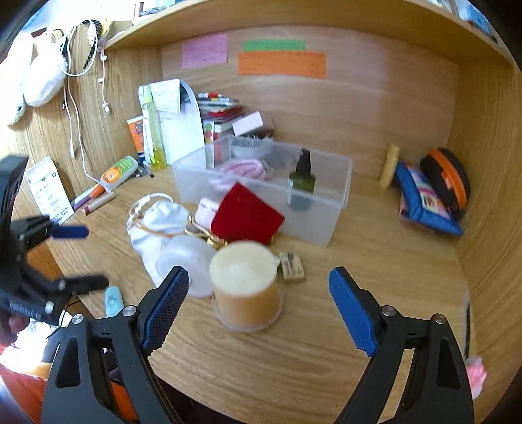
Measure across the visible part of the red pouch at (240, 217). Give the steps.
True span ≈ 7.6 cm
Edges: (220, 204), (271, 237)
Span in the image = √((271 − 220)² + (237 − 204)²) = 61 px
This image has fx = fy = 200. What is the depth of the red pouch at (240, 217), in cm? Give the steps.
Depth = focal length × true span ÷ span in the image = 200 × 7.6 ÷ 61 = 24.9 cm
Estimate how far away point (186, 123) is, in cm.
39.0
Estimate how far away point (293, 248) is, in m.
0.259
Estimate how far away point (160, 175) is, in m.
0.431
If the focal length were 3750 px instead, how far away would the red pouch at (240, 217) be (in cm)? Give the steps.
Depth = focal length × true span ÷ span in the image = 3750 × 7.6 ÷ 61 = 467.2 cm
